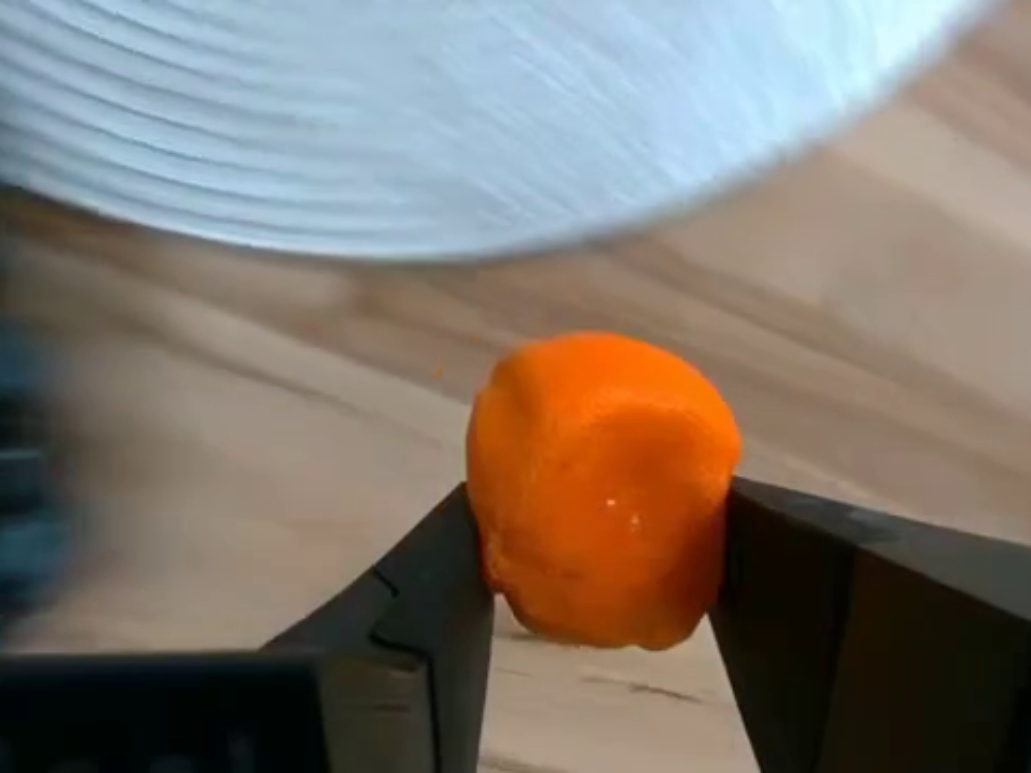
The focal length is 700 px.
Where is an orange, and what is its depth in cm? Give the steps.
Position in the image: (604, 432)
Opposite edges: (572, 643), (621, 336)
Size in the image = sqrt((621 - 572)^2 + (643 - 336)^2) = 311 px
True size ≈ 4.1 cm
Depth = focal length * true size / size in the image = 700 * 4.1 / 311 = 9.2 cm
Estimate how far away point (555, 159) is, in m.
0.159
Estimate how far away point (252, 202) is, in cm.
15.4
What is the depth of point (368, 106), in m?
0.152
